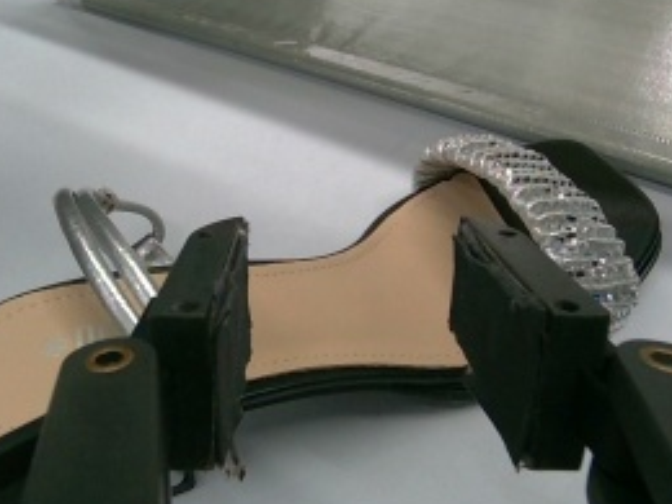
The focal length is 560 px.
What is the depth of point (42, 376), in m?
0.144
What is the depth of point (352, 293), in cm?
18.2
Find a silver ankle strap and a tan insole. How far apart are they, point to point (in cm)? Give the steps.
Silver ankle strap: at (572, 233), depth ≈ 16.3 cm
Tan insole: at (352, 306), depth ≈ 17.6 cm
Offset in the image plane ≈ 6.7 cm
Depth offset = 17.6 - 16.3 = 1.3 cm
Straight-line distance = √(offset in the image plane² + depth offset²) = √(6.7² + 1.3²) = 6.8 cm
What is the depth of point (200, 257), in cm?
8.9
